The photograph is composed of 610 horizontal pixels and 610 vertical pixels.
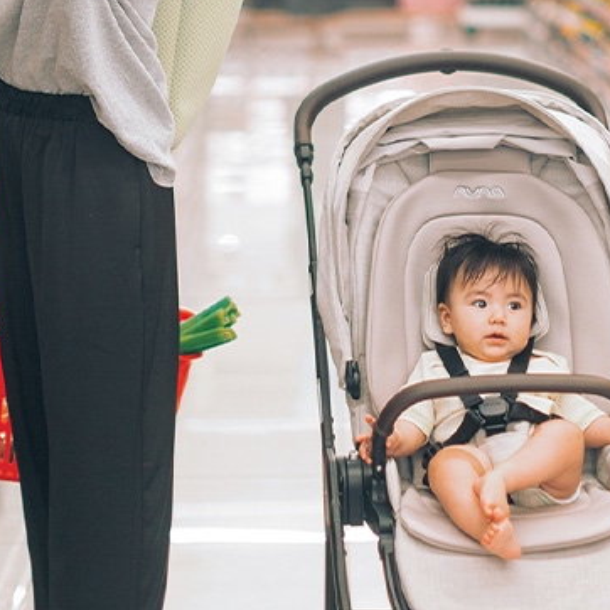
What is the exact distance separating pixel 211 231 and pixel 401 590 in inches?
187

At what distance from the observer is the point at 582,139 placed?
267cm

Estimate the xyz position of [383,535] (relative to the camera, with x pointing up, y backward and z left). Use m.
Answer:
(-0.35, -2.51, -0.12)

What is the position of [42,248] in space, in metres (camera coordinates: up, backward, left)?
(0.09, -2.46, 0.40)

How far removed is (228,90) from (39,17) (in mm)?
8872

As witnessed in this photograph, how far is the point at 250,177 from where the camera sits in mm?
8272

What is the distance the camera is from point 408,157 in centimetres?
279

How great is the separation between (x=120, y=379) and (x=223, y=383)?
2500 millimetres

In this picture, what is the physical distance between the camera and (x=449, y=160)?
2787mm

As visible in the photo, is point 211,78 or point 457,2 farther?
point 457,2

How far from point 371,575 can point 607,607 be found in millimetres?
1331

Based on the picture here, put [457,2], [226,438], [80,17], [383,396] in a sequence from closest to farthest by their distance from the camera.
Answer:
[80,17]
[383,396]
[226,438]
[457,2]

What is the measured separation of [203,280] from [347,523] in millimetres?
3731

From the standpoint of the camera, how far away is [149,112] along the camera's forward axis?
2.45 meters

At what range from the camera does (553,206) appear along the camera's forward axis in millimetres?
2747

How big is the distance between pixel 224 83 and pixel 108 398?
9.15 meters

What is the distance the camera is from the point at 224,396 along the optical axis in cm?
489

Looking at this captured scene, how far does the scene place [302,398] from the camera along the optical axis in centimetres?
489

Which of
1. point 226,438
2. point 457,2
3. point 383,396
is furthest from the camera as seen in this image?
point 457,2

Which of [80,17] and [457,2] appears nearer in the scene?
[80,17]

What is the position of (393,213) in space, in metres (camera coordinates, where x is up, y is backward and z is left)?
(0.15, -2.74, -0.15)

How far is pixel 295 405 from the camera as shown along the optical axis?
4.82 m

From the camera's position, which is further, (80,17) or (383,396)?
(383,396)
